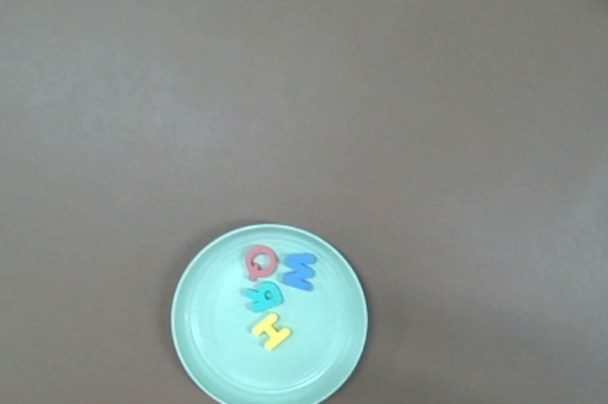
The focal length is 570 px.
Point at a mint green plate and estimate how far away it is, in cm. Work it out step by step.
Pixel: (252, 375)
Opposite edges: (172, 319), (367, 319)
Size in pixels = 367 − 172 = 195 px
True size ≈ 20.0 cm
Depth = focal length × true size / size in pixels = 570 × 20.0 / 195 = 58.5 cm
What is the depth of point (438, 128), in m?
0.585
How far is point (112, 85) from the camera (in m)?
0.570
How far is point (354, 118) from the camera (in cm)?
58.2
